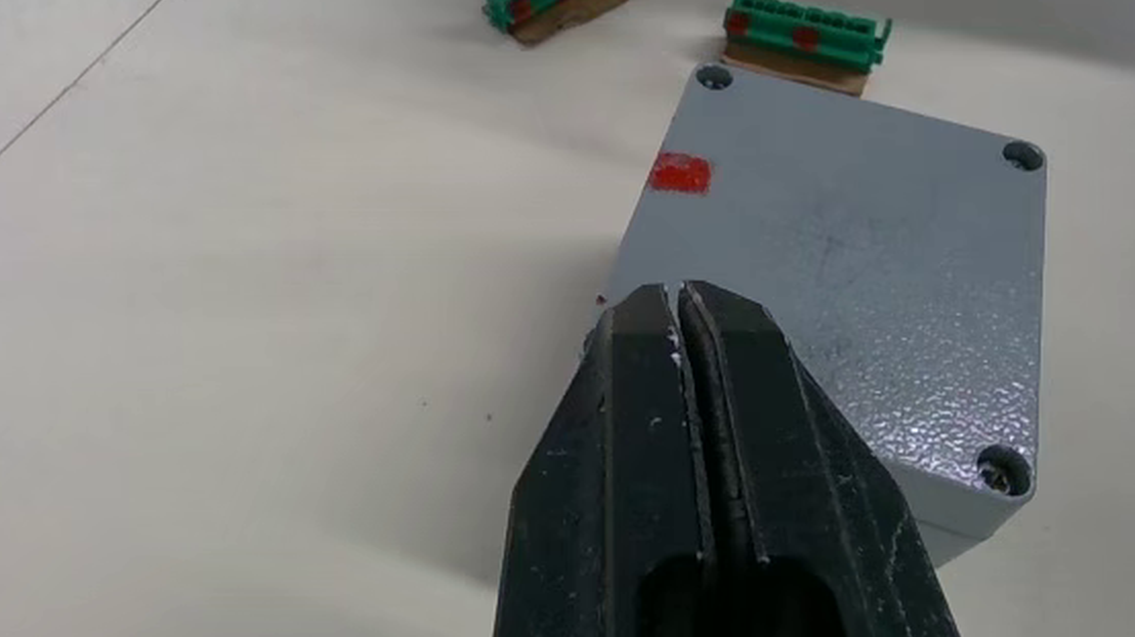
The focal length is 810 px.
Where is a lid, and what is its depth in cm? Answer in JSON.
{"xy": [865, 289], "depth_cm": 13.5}
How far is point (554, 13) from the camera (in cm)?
24.7
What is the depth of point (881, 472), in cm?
6.5
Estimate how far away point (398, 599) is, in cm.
14.6
